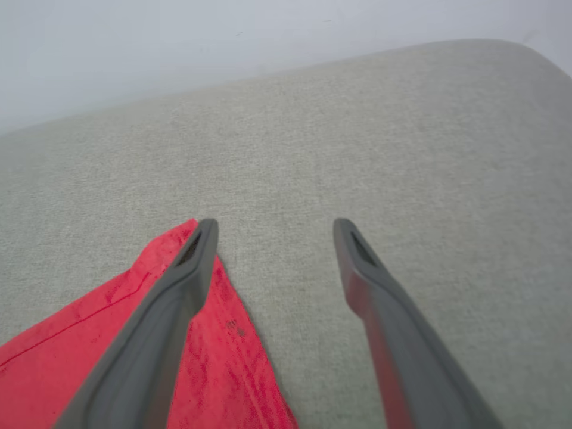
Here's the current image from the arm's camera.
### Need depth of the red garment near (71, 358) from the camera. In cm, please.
18.5 centimetres

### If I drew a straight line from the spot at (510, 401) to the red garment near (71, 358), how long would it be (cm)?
26.1 centimetres

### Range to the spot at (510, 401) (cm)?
14.8 centimetres

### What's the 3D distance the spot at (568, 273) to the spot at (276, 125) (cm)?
24.2 centimetres

